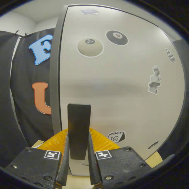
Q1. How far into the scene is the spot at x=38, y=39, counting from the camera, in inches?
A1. 22.3 inches

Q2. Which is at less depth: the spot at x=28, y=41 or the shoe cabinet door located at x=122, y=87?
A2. the shoe cabinet door located at x=122, y=87

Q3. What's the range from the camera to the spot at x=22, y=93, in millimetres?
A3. 587 millimetres

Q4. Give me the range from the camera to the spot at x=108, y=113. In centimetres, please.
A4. 14.5 centimetres

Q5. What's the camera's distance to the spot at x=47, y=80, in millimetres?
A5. 602 millimetres

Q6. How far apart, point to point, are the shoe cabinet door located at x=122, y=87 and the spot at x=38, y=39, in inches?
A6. 38.1 inches

